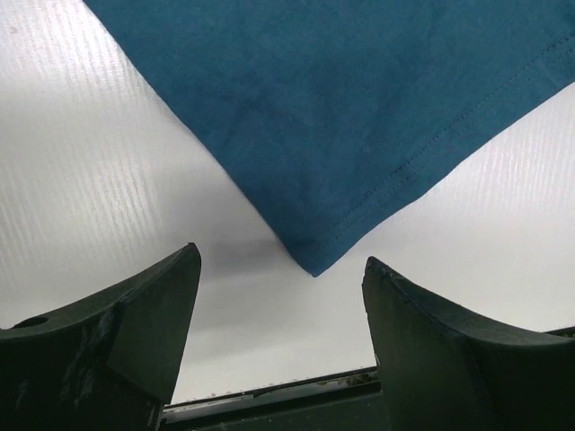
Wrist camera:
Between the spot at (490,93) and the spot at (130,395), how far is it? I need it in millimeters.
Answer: approx. 187 millimeters
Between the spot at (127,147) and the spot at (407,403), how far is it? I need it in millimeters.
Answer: approx. 139 millimeters
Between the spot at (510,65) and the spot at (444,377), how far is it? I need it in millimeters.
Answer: approx. 152 millimeters
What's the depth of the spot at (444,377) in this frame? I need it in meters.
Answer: approx. 0.072 meters
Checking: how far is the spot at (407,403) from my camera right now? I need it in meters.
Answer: approx. 0.095 meters
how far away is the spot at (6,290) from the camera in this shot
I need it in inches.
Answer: approx. 6.4 inches
